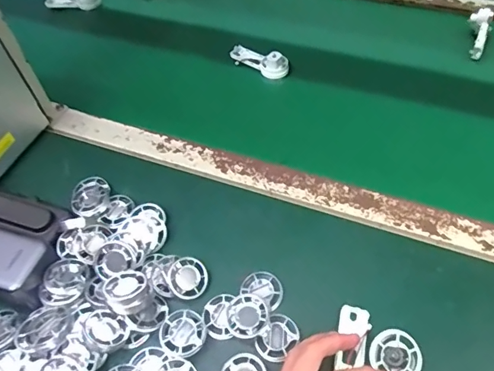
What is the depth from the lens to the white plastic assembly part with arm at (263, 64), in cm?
67.6
